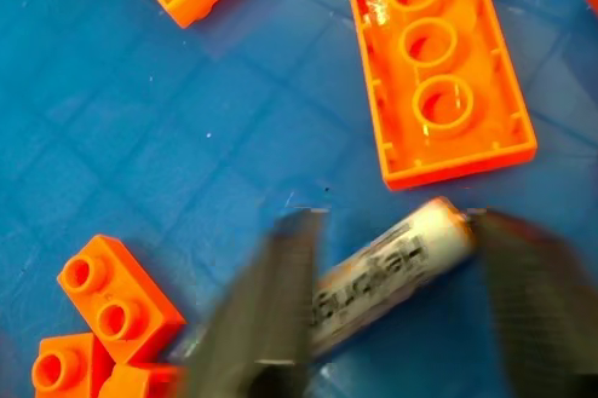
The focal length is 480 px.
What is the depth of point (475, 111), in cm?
11.1
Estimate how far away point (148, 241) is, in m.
0.131
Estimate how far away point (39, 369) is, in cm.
11.7
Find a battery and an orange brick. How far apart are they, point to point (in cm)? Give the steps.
Battery: pixel (430, 242), depth ~ 9.7 cm
Orange brick: pixel (128, 312), depth ~ 11.5 cm
Gap across the image ~ 7.2 cm
Depth gap = 11.5 - 9.7 = 1.8 cm
Total distance = sqrt(gap across the image**2 + depth gap**2) = sqrt(7.2**2 + 1.8**2) = 7.4 cm
